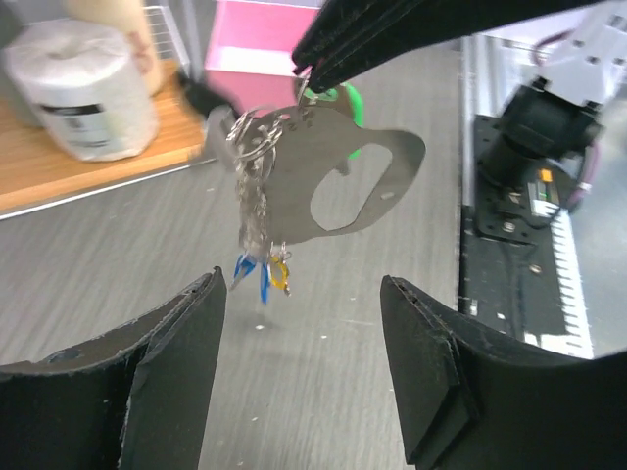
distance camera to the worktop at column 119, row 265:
38.6 cm
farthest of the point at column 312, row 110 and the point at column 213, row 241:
The point at column 213, row 241
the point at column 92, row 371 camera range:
5.7 cm
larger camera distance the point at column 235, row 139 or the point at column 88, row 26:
The point at column 88, row 26
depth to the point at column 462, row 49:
62.7 cm
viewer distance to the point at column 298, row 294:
38.8 cm
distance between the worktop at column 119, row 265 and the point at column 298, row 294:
18.3 cm
